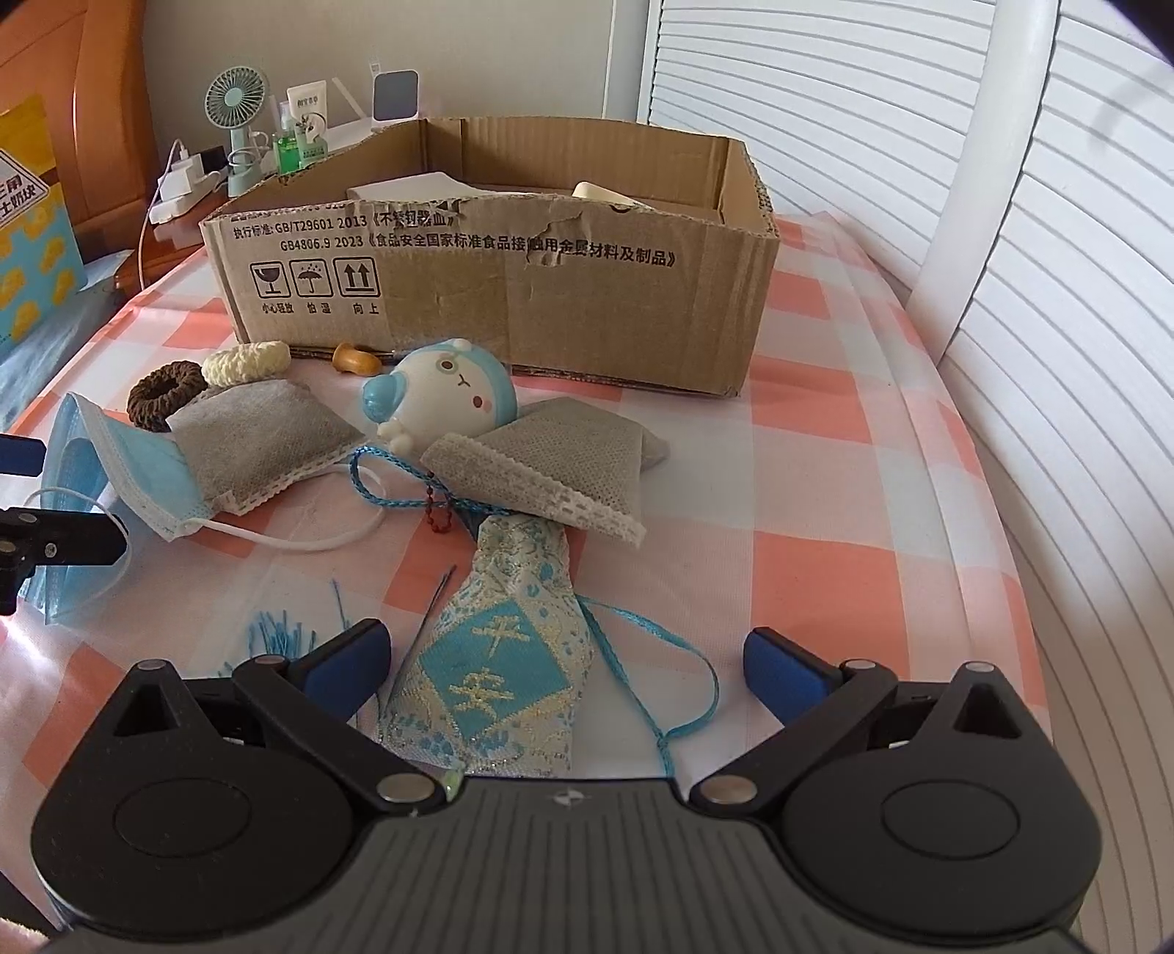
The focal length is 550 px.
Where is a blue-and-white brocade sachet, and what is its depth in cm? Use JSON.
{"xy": [486, 693], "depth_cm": 12.1}
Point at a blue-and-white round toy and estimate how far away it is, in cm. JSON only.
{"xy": [450, 385], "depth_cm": 16.3}
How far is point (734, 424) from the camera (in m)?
0.216
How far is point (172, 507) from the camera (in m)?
0.154
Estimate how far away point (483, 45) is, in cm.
69.3
